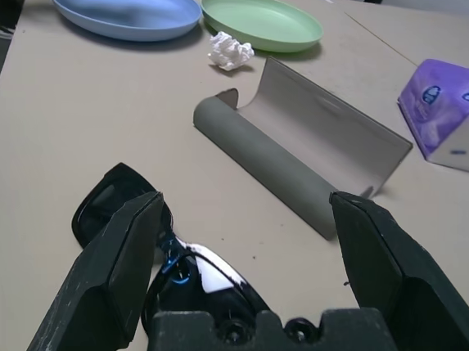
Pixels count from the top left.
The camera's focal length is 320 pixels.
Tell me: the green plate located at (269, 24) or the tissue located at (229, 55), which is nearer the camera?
The tissue.
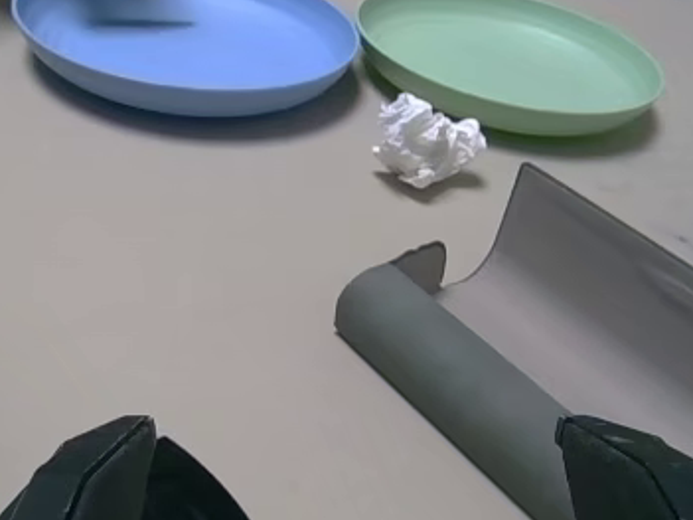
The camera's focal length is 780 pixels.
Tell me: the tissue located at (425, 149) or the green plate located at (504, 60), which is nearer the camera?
The tissue.
